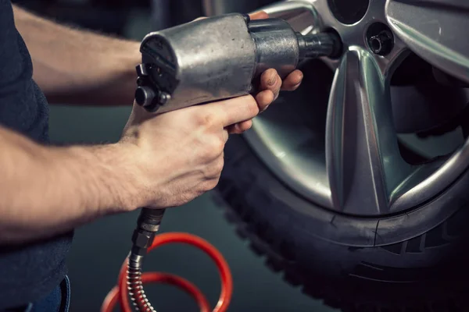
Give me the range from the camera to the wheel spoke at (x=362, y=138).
103.3 cm
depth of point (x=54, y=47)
107.4 cm
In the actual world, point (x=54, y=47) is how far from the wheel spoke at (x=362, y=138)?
35.0 cm
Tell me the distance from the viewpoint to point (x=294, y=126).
118.3 cm
